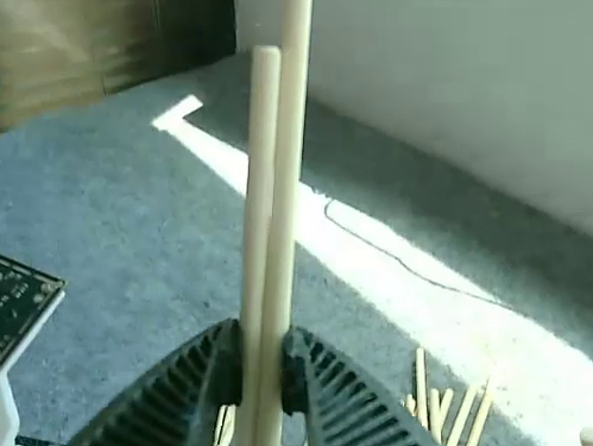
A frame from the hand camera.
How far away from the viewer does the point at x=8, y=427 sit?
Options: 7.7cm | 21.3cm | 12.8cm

21.3cm

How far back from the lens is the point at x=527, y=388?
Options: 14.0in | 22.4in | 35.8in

14.0in

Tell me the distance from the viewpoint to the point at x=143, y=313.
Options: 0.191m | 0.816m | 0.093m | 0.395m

0.395m

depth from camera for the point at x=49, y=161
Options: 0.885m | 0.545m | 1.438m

0.545m

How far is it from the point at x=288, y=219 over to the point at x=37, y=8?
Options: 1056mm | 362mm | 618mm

618mm

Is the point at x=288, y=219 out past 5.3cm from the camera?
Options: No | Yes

Yes

